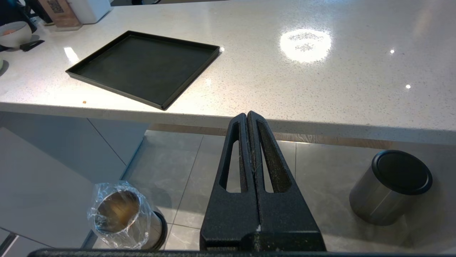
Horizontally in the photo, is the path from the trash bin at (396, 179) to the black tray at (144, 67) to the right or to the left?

Left.

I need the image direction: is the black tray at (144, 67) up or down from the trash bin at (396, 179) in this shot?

Up.

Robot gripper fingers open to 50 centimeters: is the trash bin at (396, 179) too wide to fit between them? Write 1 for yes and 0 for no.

0

